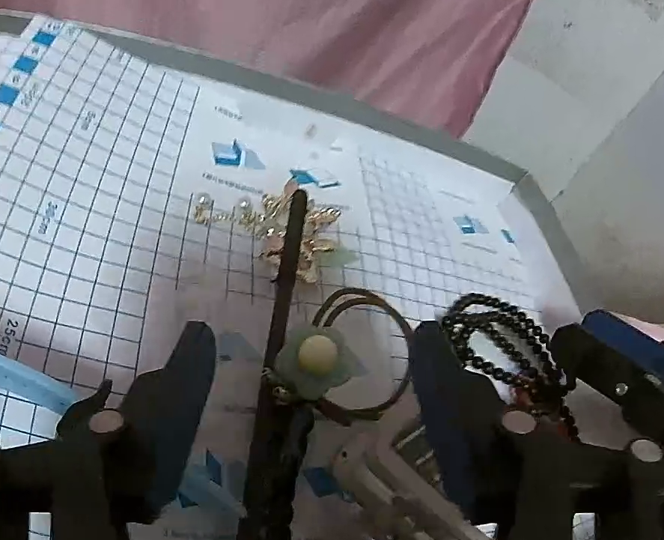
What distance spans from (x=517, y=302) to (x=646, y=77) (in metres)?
0.930

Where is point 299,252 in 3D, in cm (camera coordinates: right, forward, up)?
(-1.2, 17.6, 0.7)

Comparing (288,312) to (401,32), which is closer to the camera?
(288,312)

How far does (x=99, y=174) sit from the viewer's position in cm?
16.2

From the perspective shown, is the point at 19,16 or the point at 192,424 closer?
the point at 192,424

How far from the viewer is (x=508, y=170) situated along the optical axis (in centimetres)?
28.9

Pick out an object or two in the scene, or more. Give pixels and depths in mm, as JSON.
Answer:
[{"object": "dark hairpin", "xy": [284, 305], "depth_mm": 161}]

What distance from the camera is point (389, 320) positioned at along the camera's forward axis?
7.64 inches

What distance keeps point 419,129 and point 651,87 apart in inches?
37.43

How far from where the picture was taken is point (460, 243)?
0.827 ft

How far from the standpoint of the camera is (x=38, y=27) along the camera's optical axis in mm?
160

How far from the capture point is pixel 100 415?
7.6 centimetres

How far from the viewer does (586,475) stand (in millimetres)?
69

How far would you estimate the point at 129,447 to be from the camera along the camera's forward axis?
0.072 m

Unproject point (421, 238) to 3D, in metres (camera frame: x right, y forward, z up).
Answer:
(0.046, 0.236, 0.016)

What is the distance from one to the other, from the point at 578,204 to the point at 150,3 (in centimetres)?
104.2

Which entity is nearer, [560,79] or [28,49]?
[28,49]

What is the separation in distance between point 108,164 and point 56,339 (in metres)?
0.076
